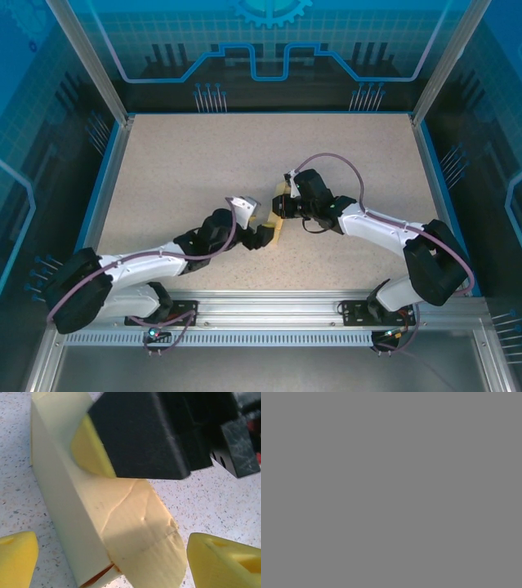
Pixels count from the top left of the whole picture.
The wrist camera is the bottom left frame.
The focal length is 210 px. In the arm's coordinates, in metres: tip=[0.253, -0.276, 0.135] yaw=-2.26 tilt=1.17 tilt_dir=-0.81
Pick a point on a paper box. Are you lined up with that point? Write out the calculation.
Paper box: pixel (99, 516)
Spot straight below the gripper: (95, 562)
Error right in the image ≈ -0.003 m
Error up in the image ≈ 0.021 m
Image right, in the arm's axes = (cos(yaw), sin(yaw)) = (cos(-2.26), sin(-2.26)) = (-0.636, -0.772)
Image up, in the arm's axes = (-sin(yaw), cos(yaw)) = (0.772, -0.636)
Move = error right × image right + error up × image up = -0.003 × (-0.636, -0.772) + 0.021 × (0.772, -0.636) = (0.018, -0.011) m
Target = tip + move = (0.253, -0.276) + (0.018, -0.011) = (0.271, -0.287) m
Length of the move = √(0.018² + (-0.011)²) = 0.021 m
Lined up (within 0.02 m)? 0.021 ≥ 0.02, so no
